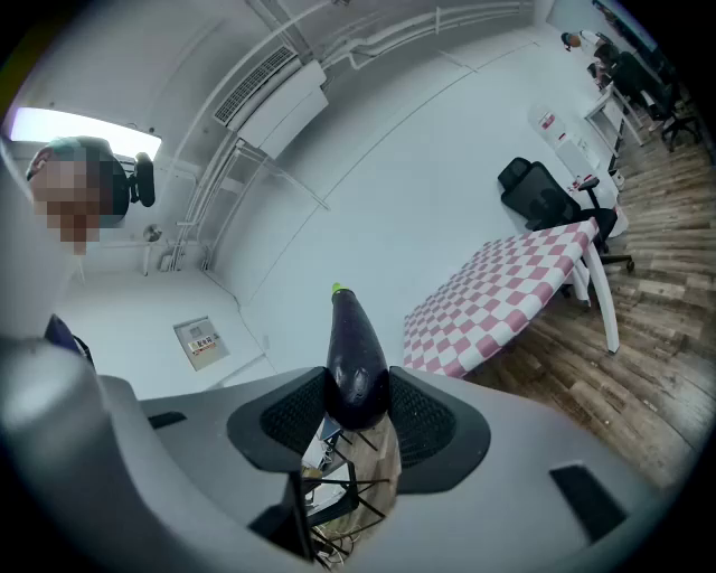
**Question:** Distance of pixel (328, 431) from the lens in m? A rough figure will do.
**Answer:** 1.2

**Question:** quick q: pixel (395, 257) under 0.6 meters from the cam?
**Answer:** no

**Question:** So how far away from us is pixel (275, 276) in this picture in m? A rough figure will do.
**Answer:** 1.8

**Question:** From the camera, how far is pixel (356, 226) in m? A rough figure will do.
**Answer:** 1.5

